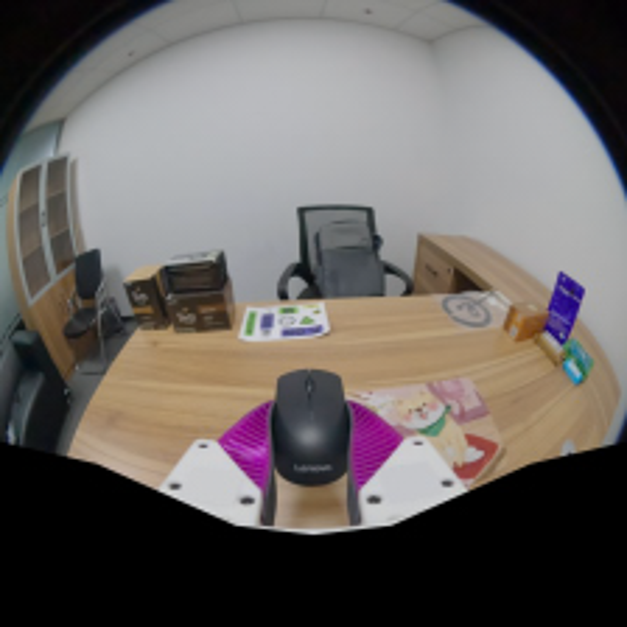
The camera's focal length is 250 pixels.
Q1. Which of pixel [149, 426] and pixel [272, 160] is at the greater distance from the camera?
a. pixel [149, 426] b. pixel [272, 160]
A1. b. pixel [272, 160]

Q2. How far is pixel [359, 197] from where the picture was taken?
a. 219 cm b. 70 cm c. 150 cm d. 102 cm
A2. c. 150 cm

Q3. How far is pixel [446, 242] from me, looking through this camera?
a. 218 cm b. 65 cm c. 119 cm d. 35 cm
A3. c. 119 cm

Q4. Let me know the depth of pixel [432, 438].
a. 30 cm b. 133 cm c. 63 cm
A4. a. 30 cm

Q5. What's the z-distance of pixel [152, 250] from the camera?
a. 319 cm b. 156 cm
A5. b. 156 cm

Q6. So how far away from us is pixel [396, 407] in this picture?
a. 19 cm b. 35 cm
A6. b. 35 cm

